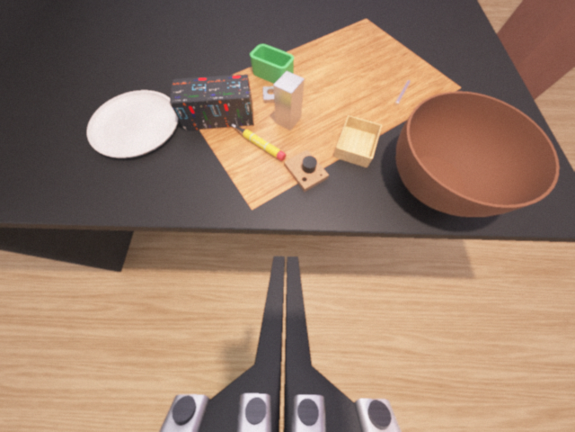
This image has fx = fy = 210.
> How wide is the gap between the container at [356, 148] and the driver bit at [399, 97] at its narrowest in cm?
Approx. 11 centimetres
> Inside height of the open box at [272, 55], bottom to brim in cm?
Approx. 4 centimetres
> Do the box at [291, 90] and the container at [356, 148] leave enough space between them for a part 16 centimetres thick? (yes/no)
No
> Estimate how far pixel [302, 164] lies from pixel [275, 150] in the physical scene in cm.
Approx. 7 centimetres
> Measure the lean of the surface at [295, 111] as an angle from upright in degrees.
Approx. 0°
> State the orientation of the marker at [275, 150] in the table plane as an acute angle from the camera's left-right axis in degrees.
Approx. 37°
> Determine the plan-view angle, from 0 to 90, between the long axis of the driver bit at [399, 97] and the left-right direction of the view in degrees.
Approx. 59°
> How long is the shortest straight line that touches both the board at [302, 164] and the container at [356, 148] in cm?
Approx. 4 centimetres
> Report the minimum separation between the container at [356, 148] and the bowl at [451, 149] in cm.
Approx. 4 centimetres
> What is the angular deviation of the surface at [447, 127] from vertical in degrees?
Approx. 30°
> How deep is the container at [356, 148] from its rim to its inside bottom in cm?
Approx. 3 centimetres
